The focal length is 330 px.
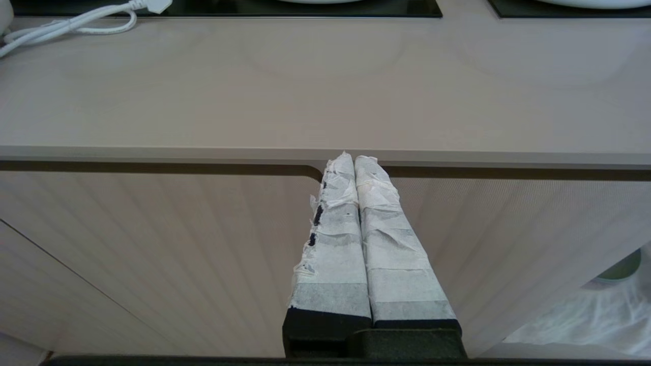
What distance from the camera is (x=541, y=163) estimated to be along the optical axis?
11.84 inches

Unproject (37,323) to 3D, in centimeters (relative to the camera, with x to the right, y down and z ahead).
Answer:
(-67.8, 32.0, 76.9)

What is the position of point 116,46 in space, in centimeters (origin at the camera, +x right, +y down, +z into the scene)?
(-26.8, -18.1, 41.8)

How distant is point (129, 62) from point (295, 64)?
20.2 centimetres

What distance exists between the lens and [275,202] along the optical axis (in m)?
0.355

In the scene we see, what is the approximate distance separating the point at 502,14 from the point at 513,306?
46.8 cm

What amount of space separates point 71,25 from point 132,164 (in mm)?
265

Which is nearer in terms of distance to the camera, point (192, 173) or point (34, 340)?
point (192, 173)

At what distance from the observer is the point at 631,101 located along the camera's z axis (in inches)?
13.37

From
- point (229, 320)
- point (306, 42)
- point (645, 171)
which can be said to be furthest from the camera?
point (229, 320)

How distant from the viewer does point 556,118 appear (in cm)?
32.5

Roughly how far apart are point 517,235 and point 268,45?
0.385 m

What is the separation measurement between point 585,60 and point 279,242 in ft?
1.417

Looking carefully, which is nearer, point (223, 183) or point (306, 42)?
point (223, 183)

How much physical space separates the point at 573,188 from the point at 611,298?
19.36 inches

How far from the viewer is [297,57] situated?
40.0 cm

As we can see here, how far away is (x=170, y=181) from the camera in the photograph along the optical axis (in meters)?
0.333

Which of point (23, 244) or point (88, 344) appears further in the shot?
point (88, 344)

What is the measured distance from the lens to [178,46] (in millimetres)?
418

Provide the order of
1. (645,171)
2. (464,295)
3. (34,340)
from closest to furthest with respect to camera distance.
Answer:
(645,171) → (464,295) → (34,340)

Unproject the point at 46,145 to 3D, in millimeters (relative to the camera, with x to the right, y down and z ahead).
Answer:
(-262, -39, 305)

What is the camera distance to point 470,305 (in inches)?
22.27

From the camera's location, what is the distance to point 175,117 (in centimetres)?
32.9
